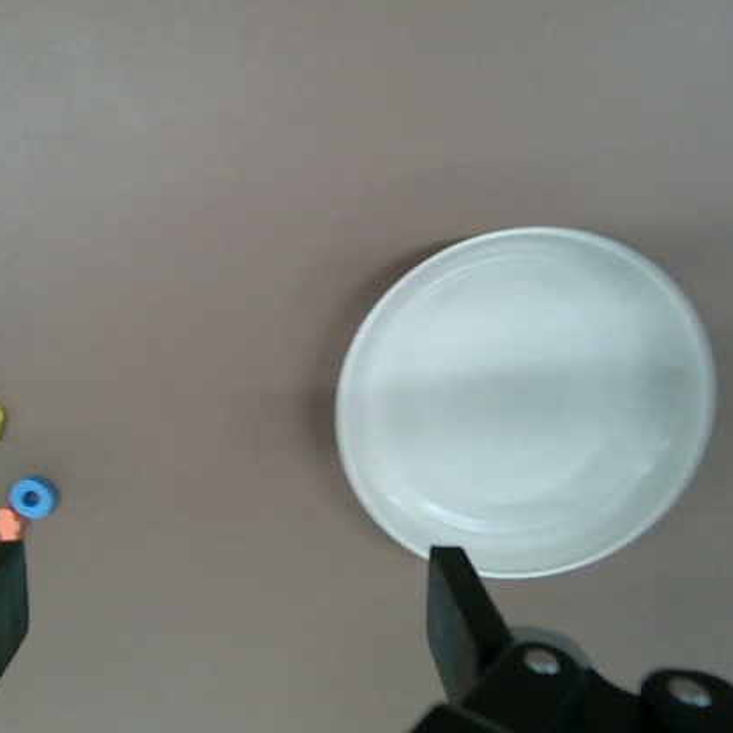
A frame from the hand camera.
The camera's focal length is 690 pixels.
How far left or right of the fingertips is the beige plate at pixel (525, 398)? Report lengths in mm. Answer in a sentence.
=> Measured sideways from the fingers, the position of the beige plate at pixel (525, 398) is 152 millimeters to the right.
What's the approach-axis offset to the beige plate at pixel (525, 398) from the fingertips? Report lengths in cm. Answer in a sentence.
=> The approach-axis offset between the TCP and the beige plate at pixel (525, 398) is 21.9 centimeters.
